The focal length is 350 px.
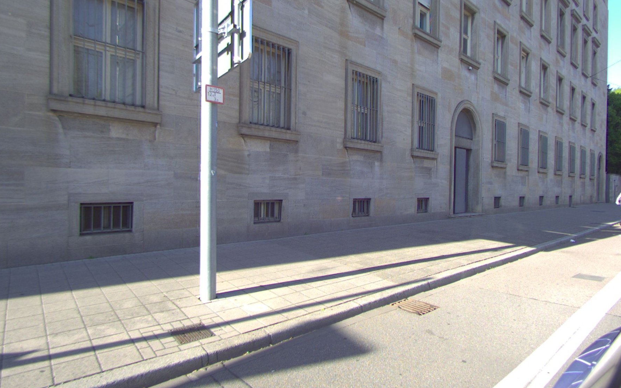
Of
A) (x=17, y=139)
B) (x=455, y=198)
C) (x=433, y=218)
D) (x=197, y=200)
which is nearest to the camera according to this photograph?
(x=17, y=139)

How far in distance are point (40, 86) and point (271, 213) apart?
16.1 feet

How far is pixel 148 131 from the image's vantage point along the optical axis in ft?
21.0

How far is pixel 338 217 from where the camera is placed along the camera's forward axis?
31.8ft

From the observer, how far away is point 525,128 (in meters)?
18.6

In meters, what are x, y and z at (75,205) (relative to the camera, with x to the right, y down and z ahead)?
(-3.87, 0.19, 5.68)

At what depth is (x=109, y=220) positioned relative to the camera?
620 centimetres

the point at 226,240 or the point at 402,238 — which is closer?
the point at 226,240

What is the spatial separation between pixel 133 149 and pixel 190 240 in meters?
1.98

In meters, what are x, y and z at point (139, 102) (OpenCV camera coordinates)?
(-3.24, -1.67, 6.52)

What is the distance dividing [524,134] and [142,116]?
19.2 meters

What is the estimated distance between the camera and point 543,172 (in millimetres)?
20922

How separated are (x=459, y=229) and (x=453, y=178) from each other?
364cm

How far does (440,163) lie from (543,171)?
1197cm

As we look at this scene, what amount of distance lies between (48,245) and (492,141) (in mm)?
16799

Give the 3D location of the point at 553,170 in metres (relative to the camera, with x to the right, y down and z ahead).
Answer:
(15.60, -1.46, 22.18)

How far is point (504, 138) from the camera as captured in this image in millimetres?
16900

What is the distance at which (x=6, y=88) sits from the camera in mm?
5087

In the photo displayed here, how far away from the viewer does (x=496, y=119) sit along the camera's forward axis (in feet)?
53.5

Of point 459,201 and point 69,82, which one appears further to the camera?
point 459,201

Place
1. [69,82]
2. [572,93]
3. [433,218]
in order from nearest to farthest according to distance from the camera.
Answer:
[69,82] < [433,218] < [572,93]

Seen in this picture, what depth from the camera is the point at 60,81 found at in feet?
18.0

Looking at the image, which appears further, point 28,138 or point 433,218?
point 433,218
